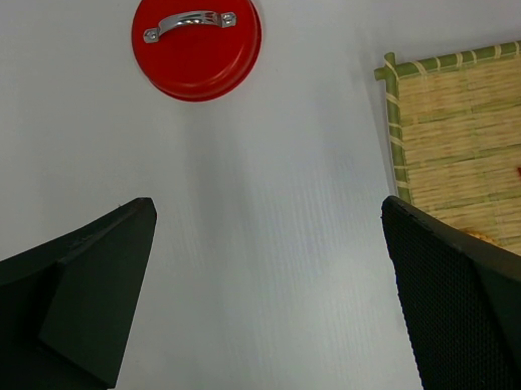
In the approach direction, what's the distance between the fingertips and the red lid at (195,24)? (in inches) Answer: approximately 7.5 in
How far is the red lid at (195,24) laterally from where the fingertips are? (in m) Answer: 0.054 m to the left
